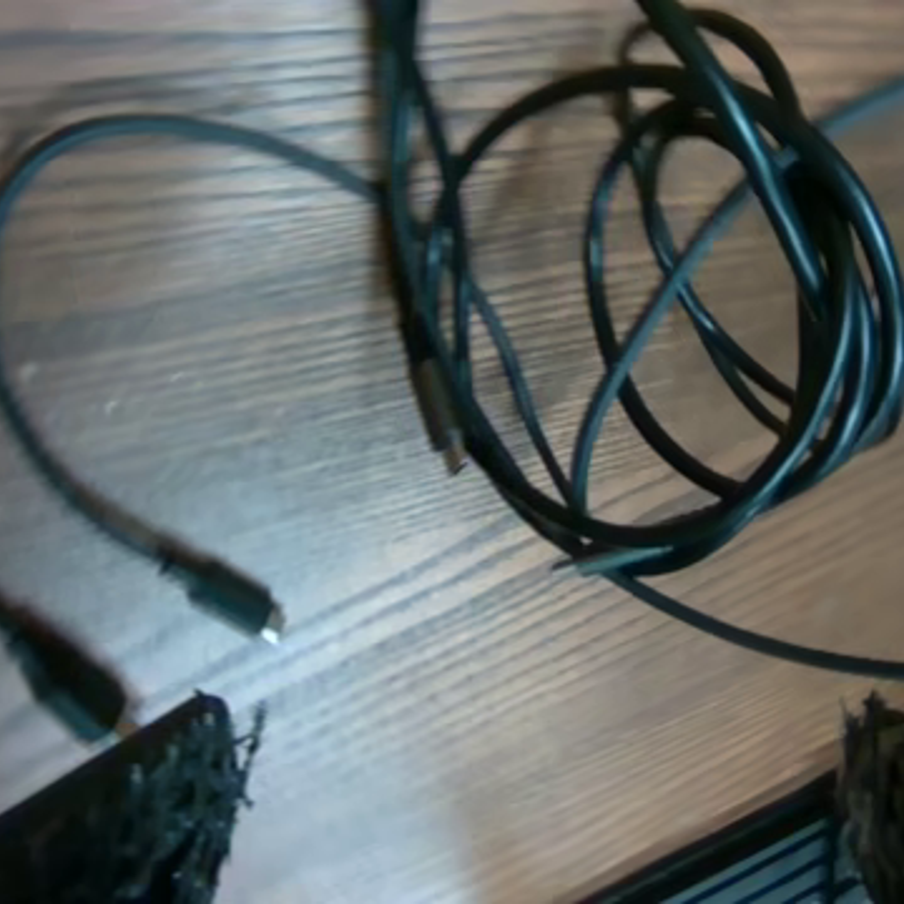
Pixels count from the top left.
How far away along the pointing direction is the plug at column 76, row 686 from the gripper fingertips? Answer in centimeters.
Answer:
10.4 centimeters
How far should the hand move laterally to line up with the plug at column 76, row 686? Answer in centimeters.
Answer:
left 13.4 centimeters
